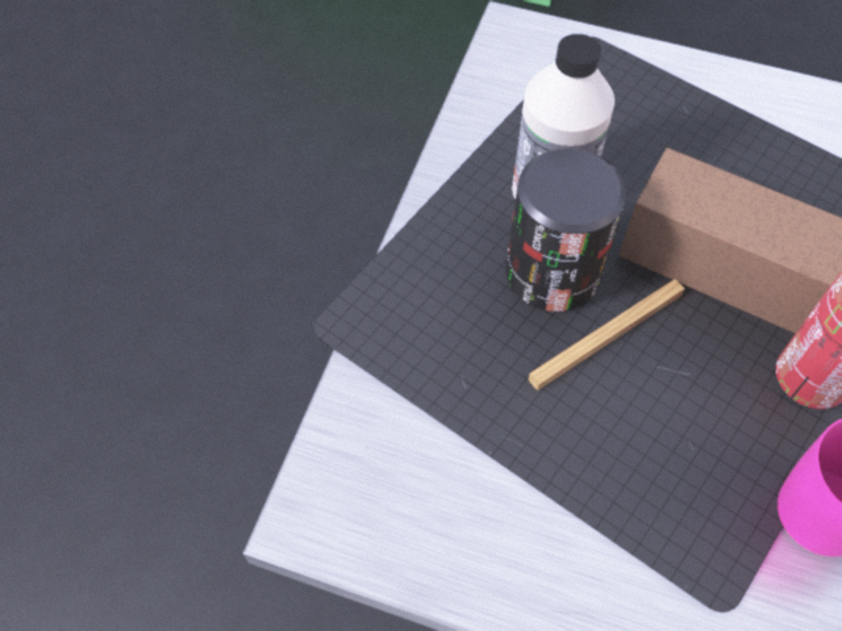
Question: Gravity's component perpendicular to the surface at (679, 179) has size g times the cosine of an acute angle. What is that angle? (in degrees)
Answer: around 0 degrees

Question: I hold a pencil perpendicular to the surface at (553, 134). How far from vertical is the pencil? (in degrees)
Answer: around 89 degrees

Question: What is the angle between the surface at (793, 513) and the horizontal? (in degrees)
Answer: around 86 degrees

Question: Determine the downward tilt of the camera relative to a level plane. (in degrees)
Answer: around 59 degrees

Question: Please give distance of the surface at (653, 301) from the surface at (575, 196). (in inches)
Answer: around 4.9 in

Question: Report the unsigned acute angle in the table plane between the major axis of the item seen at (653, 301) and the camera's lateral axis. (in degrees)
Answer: around 35 degrees

